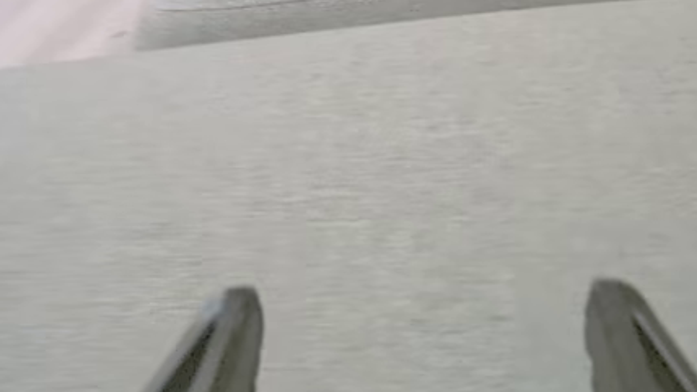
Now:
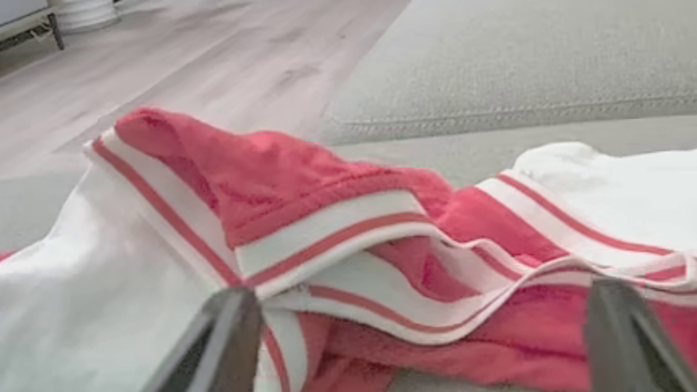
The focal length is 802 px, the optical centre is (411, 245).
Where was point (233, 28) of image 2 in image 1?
out of view
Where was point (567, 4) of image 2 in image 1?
out of view
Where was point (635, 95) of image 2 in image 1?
out of view
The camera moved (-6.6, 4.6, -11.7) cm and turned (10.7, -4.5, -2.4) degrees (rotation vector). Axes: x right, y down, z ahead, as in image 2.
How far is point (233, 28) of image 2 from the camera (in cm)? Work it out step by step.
In image 1: out of view, so can't triangulate
Depth by eye ≈ 294.3 cm
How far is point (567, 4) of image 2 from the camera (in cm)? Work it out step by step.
In image 1: out of view, so can't triangulate
Depth by eye ≈ 81.2 cm
